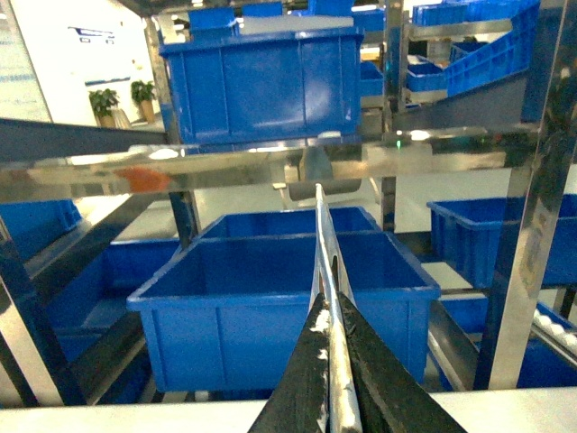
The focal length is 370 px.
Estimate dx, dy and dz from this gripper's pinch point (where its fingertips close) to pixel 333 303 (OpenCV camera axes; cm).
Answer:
(-0.1, -0.4, -1.5)

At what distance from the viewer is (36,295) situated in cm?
47.9

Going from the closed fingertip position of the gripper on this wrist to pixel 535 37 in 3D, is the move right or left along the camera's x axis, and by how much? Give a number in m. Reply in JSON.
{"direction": "right", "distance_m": 0.214}

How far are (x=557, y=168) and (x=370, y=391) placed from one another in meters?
0.390

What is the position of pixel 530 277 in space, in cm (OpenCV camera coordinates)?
(26.3, 6.2, 41.2)

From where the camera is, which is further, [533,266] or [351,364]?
[533,266]

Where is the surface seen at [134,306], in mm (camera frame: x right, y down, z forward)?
(-249, 125, 541)

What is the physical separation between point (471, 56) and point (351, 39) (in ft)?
1.282

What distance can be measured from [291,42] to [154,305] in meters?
0.472

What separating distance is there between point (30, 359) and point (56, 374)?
0.042 m

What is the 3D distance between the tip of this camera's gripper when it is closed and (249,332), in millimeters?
478

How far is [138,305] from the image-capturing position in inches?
21.29

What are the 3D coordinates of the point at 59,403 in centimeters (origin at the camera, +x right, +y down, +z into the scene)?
(-35.0, 26.2, 51.6)

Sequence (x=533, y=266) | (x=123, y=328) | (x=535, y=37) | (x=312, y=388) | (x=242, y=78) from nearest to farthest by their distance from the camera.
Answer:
(x=312, y=388) < (x=535, y=37) < (x=533, y=266) < (x=242, y=78) < (x=123, y=328)

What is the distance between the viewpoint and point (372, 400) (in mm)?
67

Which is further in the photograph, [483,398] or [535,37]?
[483,398]

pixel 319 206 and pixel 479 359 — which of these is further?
pixel 479 359

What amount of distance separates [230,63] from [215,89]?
5.1 centimetres

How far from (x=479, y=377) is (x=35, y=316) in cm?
61.2

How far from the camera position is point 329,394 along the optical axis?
0.073 m

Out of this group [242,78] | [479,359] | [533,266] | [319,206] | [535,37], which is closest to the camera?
[319,206]

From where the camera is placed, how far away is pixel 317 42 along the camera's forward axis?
59.7cm

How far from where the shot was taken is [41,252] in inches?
25.64

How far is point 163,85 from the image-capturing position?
1.011 meters

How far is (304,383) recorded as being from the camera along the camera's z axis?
2.60 inches

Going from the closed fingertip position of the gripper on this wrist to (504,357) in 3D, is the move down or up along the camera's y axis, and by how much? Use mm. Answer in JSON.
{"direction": "down", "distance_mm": 151}

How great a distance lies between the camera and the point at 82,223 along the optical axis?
0.761 metres
